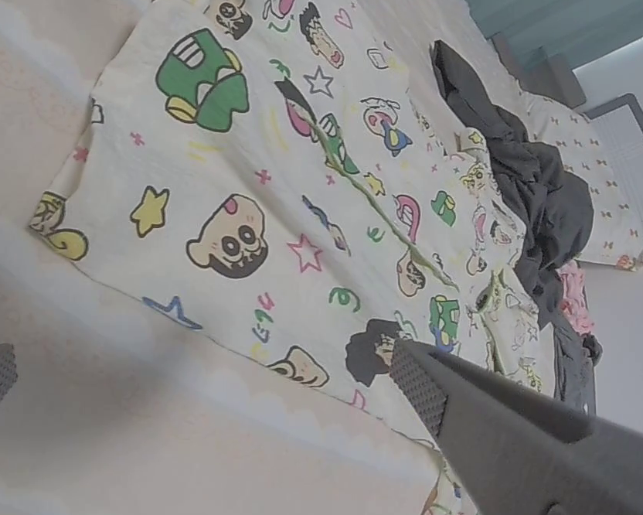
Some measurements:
Tell me: point column 112, row 138 or point column 514, row 319, which is nearer the camera? Answer: point column 112, row 138
Tell me: point column 234, row 251 or point column 510, row 187, which is nearer the camera? Answer: point column 234, row 251
Tell me: point column 236, row 179 or point column 124, row 274, which is nearer the camera? Answer: point column 124, row 274
